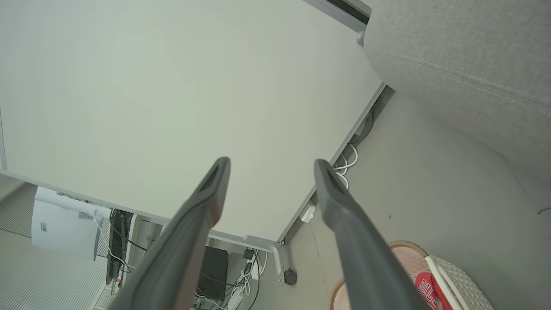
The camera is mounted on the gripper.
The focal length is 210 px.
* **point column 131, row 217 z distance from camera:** 962mm
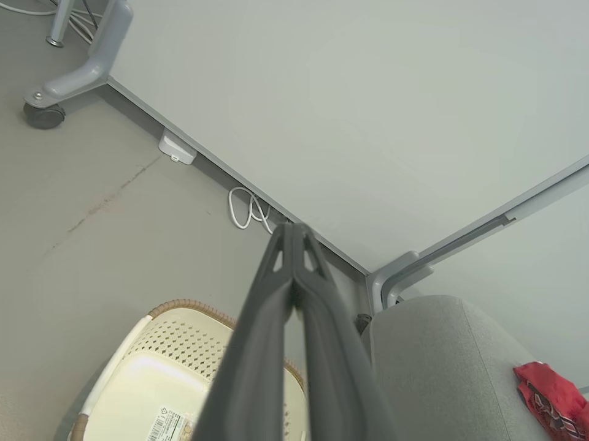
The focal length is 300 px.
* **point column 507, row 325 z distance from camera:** 1044mm
